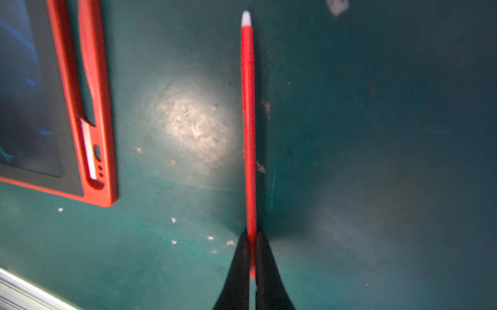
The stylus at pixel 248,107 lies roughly 70 millimetres from the fingertips.
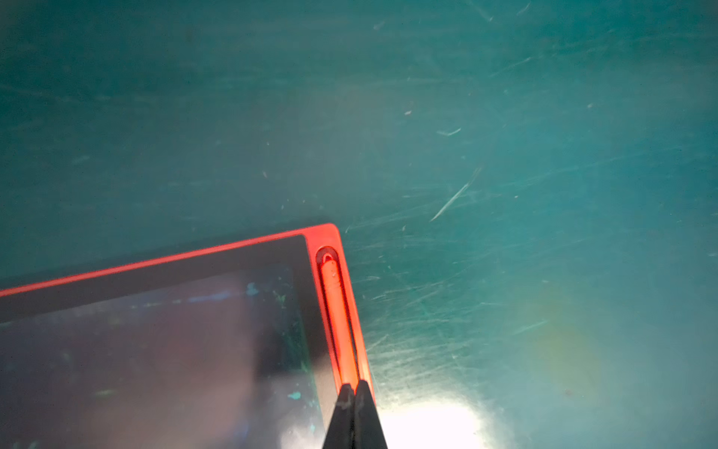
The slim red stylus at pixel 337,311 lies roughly 29 millimetres from the fingertips.
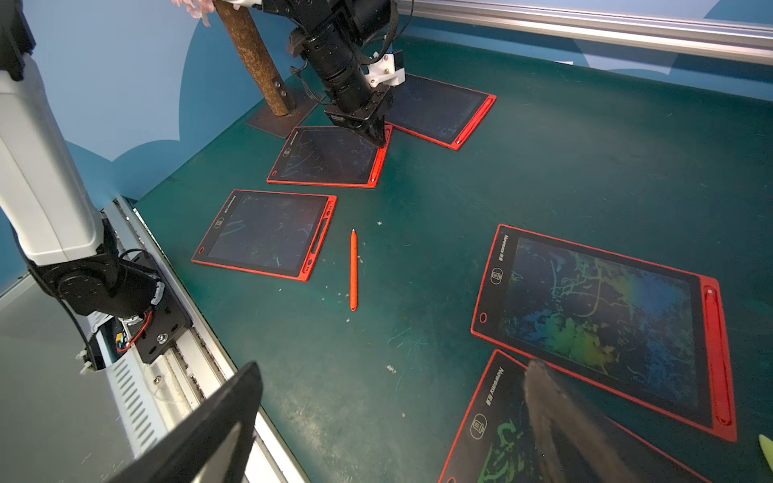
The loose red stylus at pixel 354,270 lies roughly 294 millimetres from the fingertips.
